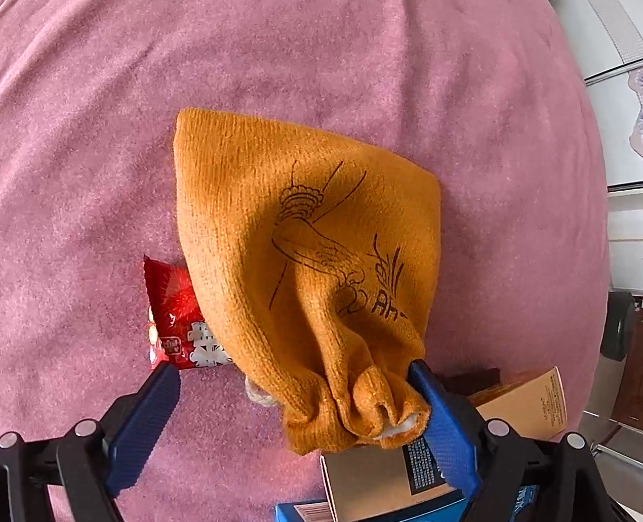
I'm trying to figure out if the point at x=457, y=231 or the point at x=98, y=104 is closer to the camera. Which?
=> the point at x=98, y=104
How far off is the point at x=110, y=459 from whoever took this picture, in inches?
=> 2.1 inches
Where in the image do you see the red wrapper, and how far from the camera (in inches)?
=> x=176, y=317, 4.1 inches
